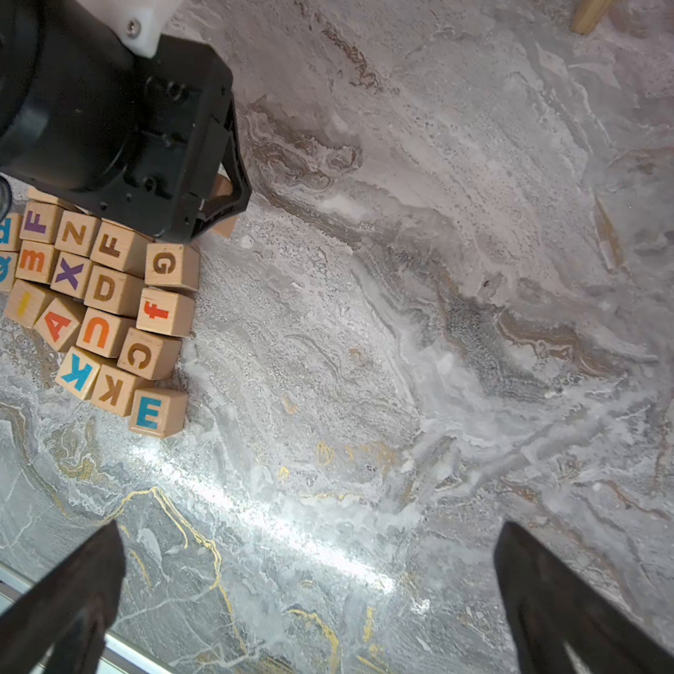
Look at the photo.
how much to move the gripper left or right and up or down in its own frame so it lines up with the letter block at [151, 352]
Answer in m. It's 0.114 m left and 0.050 m down in the gripper's frame.
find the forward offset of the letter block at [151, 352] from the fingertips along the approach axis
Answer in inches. 7.1 in more.
